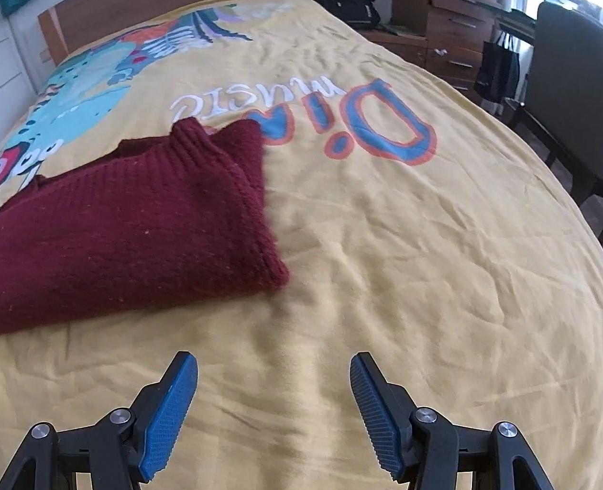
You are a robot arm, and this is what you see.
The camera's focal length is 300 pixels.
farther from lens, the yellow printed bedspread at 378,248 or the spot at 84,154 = spot at 84,154
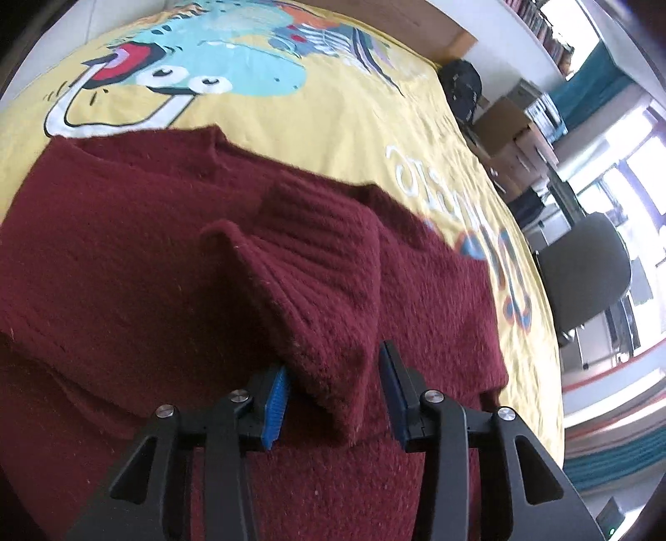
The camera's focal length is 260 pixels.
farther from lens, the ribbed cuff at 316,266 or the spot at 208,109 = spot at 208,109
